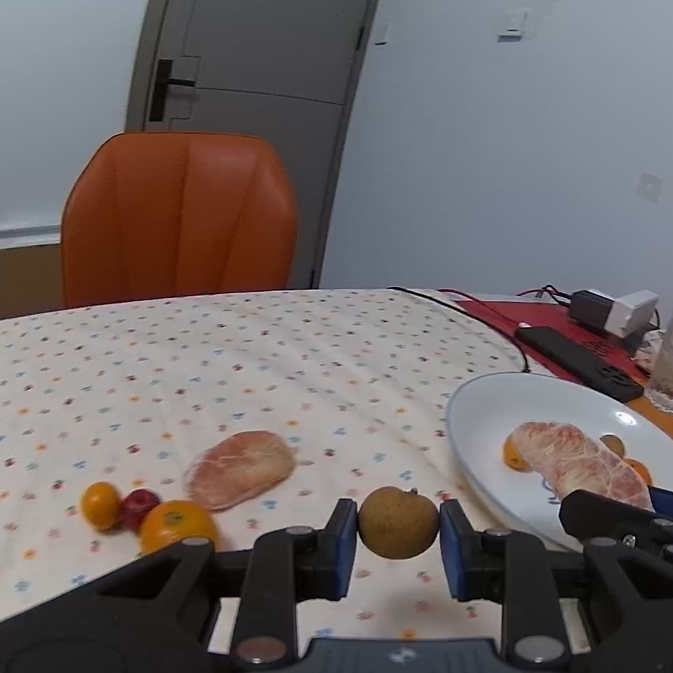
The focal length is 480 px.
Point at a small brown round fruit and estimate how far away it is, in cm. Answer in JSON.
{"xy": [398, 523], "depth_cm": 14.1}
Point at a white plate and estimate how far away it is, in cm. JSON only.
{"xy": [487, 407], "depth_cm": 34.5}
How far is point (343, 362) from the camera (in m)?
0.411
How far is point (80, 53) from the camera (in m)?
0.990
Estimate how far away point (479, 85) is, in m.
1.101
